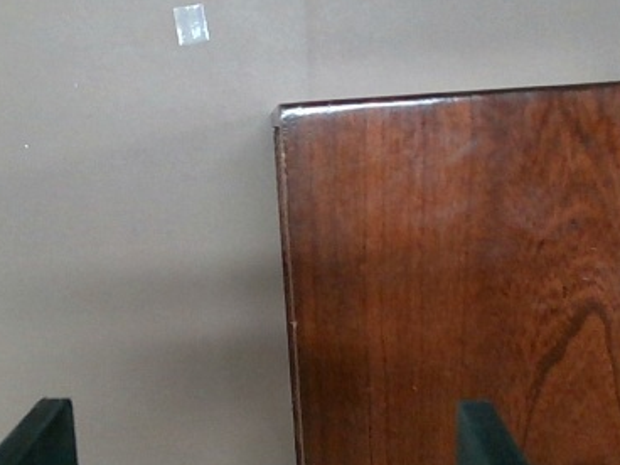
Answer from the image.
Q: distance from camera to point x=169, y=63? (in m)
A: 0.520 meters
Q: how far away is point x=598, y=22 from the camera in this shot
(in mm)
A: 545 millimeters
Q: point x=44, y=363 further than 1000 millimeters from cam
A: Nope
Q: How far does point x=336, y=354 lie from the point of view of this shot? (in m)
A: 0.347 meters
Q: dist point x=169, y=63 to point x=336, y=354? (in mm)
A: 295 millimeters
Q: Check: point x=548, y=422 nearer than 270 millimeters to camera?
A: Nope
